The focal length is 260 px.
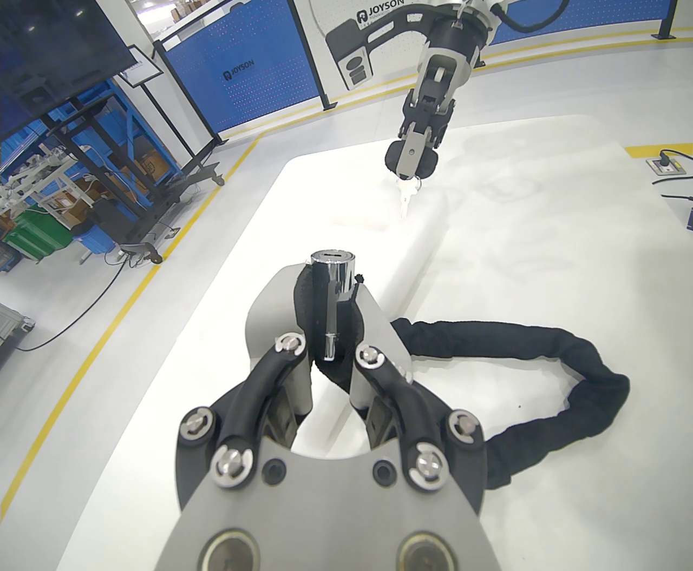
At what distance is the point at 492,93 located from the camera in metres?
1.755

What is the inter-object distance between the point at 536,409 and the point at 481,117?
206.5 cm

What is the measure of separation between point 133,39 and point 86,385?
3.111m

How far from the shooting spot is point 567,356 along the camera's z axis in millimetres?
204

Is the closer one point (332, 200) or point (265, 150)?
point (332, 200)

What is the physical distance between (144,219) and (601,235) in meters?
2.513

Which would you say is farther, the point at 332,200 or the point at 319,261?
the point at 332,200

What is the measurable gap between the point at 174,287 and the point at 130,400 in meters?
0.677

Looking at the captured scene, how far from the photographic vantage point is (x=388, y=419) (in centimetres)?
7.5

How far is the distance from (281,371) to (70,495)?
5.201ft

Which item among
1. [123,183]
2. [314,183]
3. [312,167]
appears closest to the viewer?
[314,183]

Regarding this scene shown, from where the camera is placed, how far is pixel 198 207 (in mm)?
2213

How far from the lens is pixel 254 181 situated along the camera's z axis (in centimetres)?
212.9

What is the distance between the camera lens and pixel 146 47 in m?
2.333

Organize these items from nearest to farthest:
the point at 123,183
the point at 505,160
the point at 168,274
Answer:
the point at 505,160 → the point at 168,274 → the point at 123,183

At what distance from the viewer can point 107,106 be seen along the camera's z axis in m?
2.049

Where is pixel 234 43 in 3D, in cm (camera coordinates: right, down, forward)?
(-92.5, -235.4, 231.3)

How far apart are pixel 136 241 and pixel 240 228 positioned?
859mm

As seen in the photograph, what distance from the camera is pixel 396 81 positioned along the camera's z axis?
2422mm

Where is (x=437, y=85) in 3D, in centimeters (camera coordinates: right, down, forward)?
(10.1, -19.5, 23.6)

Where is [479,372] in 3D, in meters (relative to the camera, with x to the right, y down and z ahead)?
(0.130, 0.072, 0.222)

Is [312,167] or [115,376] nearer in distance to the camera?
[312,167]

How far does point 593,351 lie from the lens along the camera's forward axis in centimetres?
19.6
